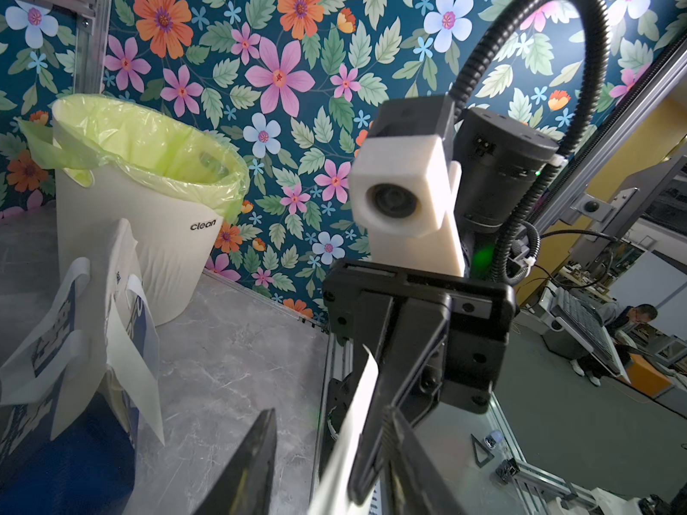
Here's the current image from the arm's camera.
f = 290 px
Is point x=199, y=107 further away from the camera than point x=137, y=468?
Yes.
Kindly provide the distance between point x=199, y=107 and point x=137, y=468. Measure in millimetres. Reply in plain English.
The straight-line distance between point x=199, y=107 and point x=137, y=468 is 640mm.
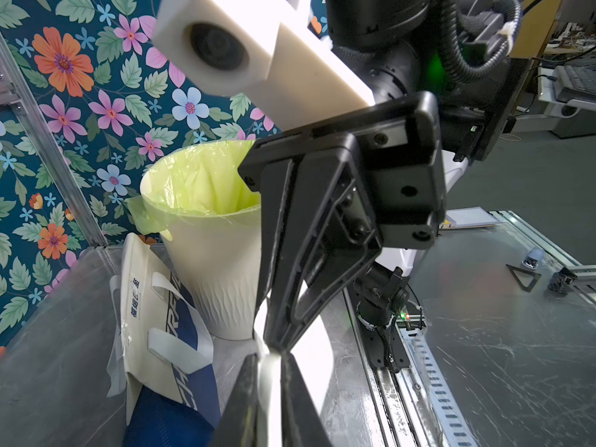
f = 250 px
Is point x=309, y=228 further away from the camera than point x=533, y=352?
No.
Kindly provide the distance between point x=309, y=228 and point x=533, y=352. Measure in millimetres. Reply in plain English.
The straight-line distance between point x=309, y=228 and point x=533, y=352 is 645mm.
